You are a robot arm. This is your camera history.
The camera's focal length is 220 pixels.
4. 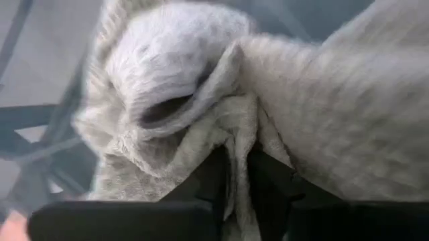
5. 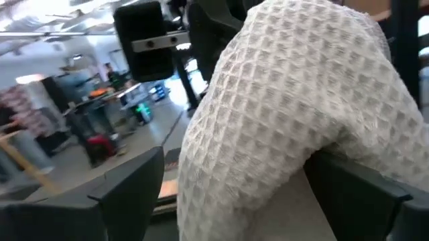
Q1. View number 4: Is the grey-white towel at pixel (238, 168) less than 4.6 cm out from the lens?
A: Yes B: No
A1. B: No

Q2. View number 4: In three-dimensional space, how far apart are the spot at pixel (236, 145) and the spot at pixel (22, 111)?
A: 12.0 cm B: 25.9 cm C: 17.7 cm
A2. B: 25.9 cm

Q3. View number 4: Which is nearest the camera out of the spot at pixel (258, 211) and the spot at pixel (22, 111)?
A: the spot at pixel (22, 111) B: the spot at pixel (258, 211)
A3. B: the spot at pixel (258, 211)

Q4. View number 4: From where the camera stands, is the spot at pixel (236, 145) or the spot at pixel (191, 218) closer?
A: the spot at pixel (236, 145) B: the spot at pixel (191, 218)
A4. B: the spot at pixel (191, 218)

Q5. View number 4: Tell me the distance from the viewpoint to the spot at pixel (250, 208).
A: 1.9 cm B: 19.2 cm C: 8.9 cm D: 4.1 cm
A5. C: 8.9 cm

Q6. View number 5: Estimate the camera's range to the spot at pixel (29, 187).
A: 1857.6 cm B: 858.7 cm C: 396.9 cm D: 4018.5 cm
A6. C: 396.9 cm

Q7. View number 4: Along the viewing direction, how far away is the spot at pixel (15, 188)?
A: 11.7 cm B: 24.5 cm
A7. B: 24.5 cm

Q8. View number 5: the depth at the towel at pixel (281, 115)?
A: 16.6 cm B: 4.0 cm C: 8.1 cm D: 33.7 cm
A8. C: 8.1 cm

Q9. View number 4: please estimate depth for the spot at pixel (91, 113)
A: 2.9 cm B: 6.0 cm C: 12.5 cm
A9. C: 12.5 cm

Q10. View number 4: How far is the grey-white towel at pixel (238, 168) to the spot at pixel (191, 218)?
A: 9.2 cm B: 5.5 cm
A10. B: 5.5 cm

